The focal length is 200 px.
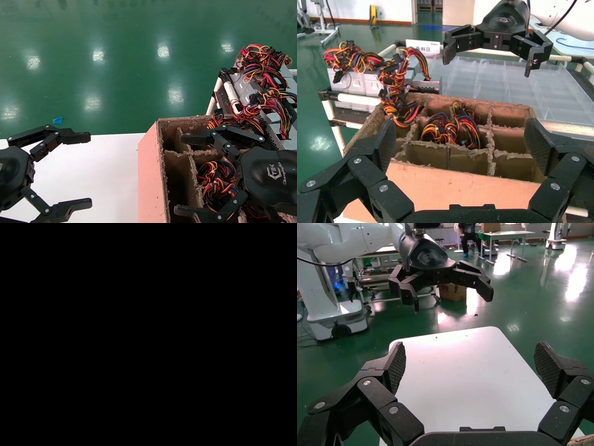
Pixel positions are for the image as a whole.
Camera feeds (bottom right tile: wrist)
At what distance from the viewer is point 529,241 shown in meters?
6.814

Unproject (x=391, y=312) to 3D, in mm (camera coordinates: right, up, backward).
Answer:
(-701, 288, -2688)

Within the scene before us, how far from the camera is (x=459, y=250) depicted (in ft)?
19.389

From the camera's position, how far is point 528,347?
1909mm

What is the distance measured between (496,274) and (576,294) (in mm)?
1457

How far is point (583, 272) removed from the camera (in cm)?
372.1

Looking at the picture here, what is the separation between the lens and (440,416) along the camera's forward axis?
2.073 ft

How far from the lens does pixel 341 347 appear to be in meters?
2.081

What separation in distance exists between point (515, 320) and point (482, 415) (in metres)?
1.902

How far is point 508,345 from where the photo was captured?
934 millimetres

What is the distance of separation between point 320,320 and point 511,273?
3247 millimetres

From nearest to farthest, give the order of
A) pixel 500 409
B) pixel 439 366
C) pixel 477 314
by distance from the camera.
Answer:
1. pixel 500 409
2. pixel 439 366
3. pixel 477 314

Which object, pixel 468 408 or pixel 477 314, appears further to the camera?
pixel 477 314

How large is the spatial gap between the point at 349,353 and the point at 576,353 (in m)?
2.142

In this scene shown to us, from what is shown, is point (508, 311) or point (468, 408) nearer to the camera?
point (468, 408)

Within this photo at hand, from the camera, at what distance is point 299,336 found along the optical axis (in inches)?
90.62

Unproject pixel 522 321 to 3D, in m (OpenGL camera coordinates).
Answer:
(0.899, 0.149, -2.317)
